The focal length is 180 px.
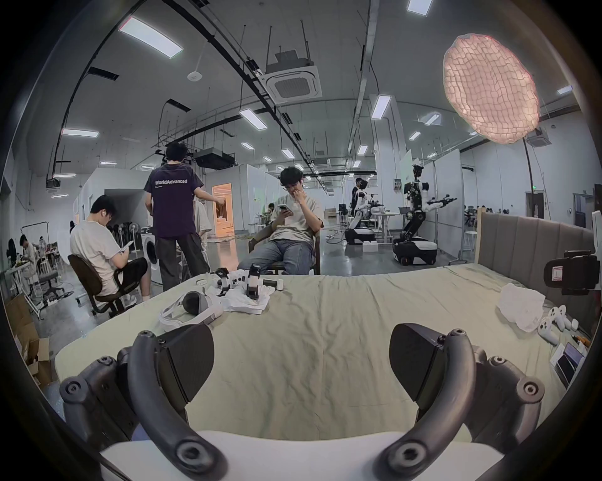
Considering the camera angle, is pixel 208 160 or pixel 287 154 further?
pixel 287 154

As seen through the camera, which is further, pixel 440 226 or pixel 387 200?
pixel 387 200

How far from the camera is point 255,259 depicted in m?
1.322

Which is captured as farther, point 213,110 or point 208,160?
point 208,160

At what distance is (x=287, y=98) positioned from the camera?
287.2 cm

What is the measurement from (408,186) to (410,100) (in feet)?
17.405

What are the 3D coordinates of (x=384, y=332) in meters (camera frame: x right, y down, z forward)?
(0.258, 0.284, 0.468)

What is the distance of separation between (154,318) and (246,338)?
44.5 cm

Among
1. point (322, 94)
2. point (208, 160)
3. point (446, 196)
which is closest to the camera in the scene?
point (446, 196)

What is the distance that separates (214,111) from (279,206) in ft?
18.674

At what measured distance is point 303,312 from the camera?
63.2 centimetres

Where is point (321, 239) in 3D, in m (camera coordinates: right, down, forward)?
(0.547, -0.035, 4.935)

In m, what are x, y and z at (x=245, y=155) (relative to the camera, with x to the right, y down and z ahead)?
(-2.498, -3.814, 7.120)

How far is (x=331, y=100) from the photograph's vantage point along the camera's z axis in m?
5.017

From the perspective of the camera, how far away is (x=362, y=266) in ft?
8.453

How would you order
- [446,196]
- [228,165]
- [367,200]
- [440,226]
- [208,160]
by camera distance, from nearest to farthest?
[446,196] → [440,226] → [367,200] → [208,160] → [228,165]

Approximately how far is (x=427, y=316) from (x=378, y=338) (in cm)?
22.4

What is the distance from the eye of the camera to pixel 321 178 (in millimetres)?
7455

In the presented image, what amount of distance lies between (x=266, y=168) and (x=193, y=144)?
3498 mm

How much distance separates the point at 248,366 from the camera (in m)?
0.370

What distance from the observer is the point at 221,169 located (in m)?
6.757

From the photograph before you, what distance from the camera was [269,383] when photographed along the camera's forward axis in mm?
318

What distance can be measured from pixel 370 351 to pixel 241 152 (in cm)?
826.0
